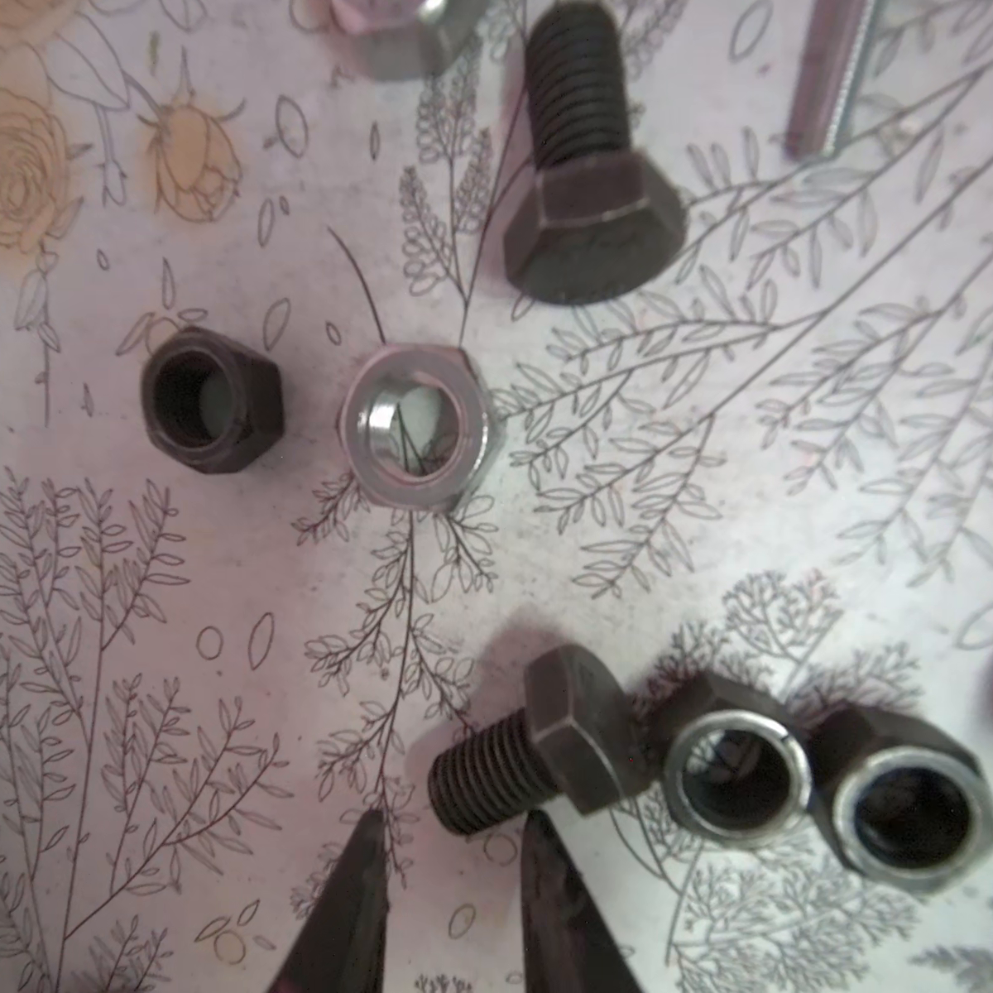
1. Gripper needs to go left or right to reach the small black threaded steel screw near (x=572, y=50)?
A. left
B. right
B
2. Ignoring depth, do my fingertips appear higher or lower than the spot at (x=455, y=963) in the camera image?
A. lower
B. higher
B
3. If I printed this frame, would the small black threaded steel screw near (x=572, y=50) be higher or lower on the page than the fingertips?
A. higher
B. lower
A
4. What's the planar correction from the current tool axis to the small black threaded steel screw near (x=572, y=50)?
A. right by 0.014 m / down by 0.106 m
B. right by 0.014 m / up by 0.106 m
B
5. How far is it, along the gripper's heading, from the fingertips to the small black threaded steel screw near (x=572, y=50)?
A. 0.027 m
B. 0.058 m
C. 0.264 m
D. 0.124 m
A
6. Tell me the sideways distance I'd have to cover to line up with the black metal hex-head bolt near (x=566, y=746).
Right by 0.014 m
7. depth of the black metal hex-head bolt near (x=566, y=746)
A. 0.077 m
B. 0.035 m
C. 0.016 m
A
